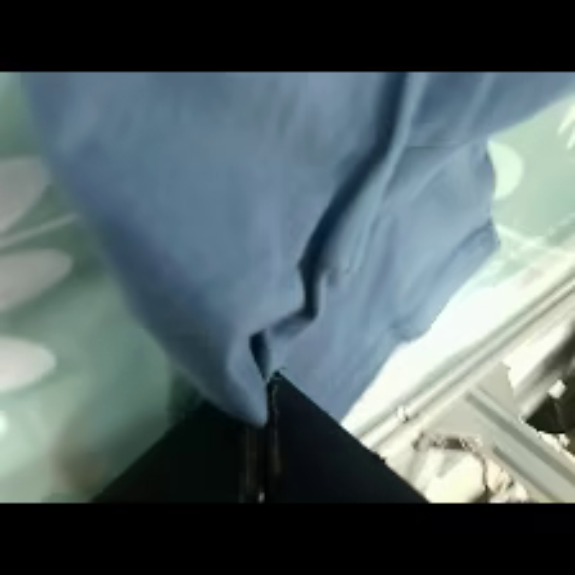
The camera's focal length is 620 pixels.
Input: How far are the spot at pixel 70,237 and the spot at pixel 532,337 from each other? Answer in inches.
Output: 14 inches.
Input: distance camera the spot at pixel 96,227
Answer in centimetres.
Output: 13 centimetres.
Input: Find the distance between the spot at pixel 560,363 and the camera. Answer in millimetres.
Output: 527 millimetres.
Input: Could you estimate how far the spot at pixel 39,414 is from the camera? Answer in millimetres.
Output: 149 millimetres.
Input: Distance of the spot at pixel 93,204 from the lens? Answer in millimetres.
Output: 124 millimetres.
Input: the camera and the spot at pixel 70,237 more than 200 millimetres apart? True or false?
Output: False.
